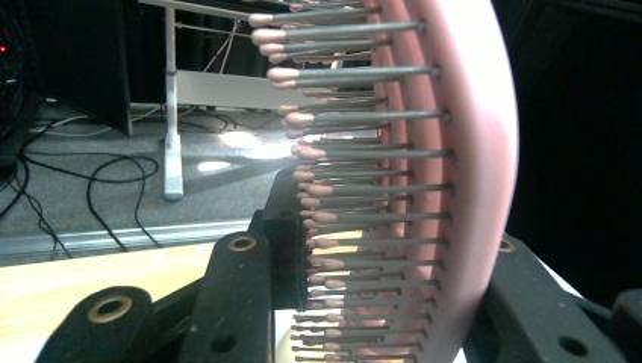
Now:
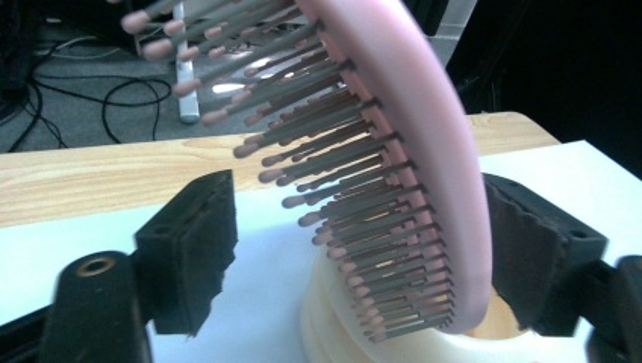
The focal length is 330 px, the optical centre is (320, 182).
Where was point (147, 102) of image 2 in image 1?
[133, 178]
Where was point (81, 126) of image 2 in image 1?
[64, 202]
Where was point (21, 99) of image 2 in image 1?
[9, 175]
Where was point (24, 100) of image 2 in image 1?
[11, 176]
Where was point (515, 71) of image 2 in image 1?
hidden
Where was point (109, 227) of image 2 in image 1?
hidden
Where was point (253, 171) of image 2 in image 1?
hidden
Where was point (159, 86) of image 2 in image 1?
[147, 164]
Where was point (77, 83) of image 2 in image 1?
[67, 160]
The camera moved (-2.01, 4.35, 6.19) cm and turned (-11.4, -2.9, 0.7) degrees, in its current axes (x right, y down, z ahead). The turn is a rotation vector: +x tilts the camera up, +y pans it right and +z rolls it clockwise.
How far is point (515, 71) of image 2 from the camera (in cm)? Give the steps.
In image 1: hidden, so can't triangulate
Depth by eye ≈ 110.7 cm
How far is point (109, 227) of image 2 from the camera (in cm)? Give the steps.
In image 1: hidden, so can't triangulate
Depth by eye ≈ 21.8 cm
